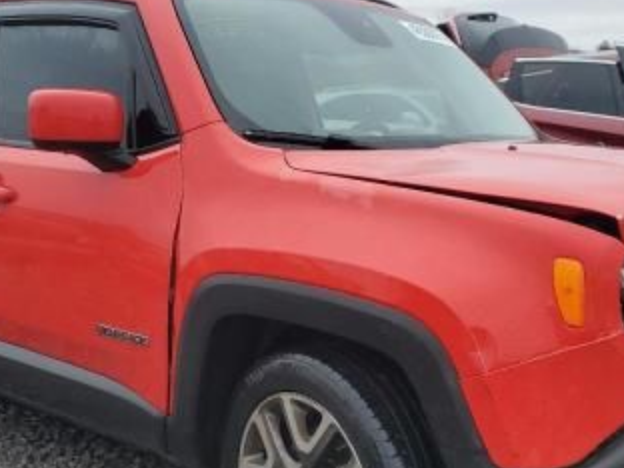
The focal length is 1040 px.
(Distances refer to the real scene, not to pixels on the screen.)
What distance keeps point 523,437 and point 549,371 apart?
164mm

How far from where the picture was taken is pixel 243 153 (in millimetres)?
2923

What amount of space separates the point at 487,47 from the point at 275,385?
7.51m

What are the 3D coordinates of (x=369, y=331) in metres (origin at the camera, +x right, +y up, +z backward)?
(0.14, -0.23, -2.48)

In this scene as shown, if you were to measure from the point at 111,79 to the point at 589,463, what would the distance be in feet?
6.40

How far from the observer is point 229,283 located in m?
2.78

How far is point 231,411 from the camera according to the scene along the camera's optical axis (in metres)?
2.91

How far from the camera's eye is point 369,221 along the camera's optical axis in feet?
8.32

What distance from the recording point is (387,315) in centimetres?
243

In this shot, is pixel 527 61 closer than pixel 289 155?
No

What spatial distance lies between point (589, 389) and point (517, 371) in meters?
0.16

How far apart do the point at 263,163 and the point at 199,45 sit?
57 cm

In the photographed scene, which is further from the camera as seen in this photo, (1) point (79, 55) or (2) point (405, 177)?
(1) point (79, 55)

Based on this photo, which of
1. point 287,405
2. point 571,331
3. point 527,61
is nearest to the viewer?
point 571,331

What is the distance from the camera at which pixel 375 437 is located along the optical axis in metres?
2.51

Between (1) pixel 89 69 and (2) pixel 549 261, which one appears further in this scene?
(1) pixel 89 69

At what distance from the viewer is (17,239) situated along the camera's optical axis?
350cm

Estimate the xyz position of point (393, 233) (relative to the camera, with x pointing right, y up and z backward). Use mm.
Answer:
(193, 1, -2481)

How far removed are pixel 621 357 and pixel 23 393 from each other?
222 cm

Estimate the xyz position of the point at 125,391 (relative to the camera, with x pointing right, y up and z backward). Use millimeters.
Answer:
(-577, -485, -3187)

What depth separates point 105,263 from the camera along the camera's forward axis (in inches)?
125

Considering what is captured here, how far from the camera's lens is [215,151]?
298cm

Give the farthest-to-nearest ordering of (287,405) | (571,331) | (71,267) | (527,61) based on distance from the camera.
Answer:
(527,61), (71,267), (287,405), (571,331)
